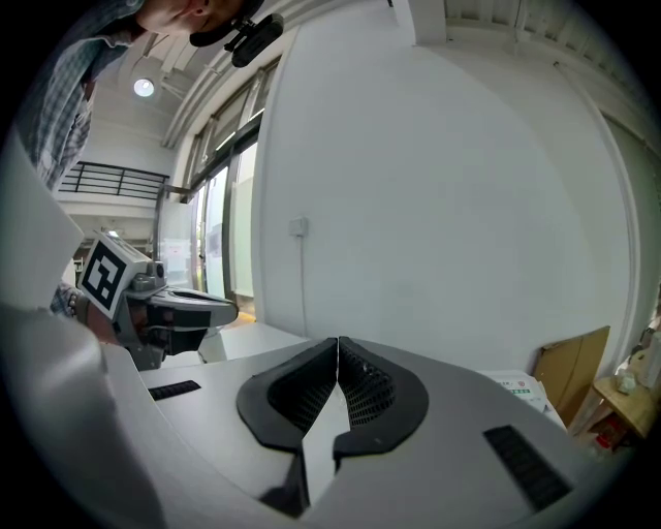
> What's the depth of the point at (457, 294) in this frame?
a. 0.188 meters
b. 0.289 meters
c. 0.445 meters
c.
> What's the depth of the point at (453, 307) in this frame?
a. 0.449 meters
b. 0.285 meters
a.
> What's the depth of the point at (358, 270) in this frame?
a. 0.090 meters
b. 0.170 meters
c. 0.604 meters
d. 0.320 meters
c.
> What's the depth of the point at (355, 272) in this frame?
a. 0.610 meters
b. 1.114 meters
a.
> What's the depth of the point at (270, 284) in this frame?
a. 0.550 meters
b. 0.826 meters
b.
